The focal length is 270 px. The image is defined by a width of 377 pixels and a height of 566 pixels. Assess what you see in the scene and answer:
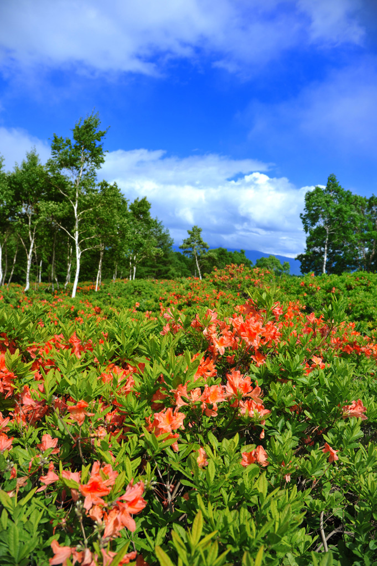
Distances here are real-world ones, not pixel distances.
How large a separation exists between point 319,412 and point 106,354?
1594 millimetres

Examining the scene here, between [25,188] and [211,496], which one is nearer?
[211,496]

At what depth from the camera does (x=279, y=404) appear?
181 cm

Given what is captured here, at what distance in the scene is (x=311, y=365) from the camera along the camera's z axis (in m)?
2.36

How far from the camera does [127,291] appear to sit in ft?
44.2

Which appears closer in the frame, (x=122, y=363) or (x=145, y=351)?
(x=145, y=351)

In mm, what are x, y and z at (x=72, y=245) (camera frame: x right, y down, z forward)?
(-8718, -2802, 20062)

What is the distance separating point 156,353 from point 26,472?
918 mm

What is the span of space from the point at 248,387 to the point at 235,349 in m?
0.55

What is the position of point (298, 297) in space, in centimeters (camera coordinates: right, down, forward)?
(340, 44, 830)

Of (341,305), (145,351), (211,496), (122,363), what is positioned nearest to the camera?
(211,496)

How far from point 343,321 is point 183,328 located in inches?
76.1

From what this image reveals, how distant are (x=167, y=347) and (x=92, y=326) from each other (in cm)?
114

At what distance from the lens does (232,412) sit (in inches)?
67.1

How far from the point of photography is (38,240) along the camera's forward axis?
2044 centimetres

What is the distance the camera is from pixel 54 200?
16.7 meters

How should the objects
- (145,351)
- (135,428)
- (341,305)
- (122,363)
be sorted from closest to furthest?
1. (135,428)
2. (145,351)
3. (122,363)
4. (341,305)

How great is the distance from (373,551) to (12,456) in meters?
1.96

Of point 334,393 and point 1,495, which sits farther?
point 334,393

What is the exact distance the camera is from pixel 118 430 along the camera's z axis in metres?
1.71

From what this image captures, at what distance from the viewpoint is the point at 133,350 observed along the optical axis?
2.34 metres

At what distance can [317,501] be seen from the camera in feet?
4.84

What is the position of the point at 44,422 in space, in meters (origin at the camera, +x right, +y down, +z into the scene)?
(-1.02, 0.98, 1.88)
